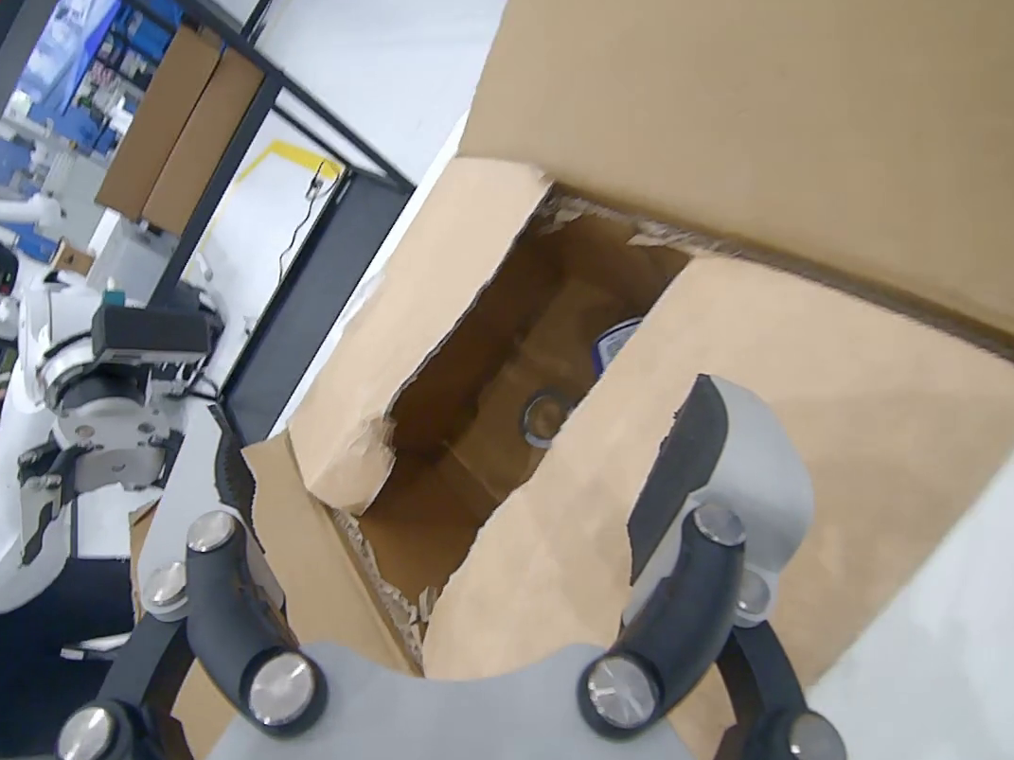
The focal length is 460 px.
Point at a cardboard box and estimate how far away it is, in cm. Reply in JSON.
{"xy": [233, 86], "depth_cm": 71.1}
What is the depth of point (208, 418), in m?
0.11
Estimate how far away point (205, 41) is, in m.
0.67
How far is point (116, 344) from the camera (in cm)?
27.9
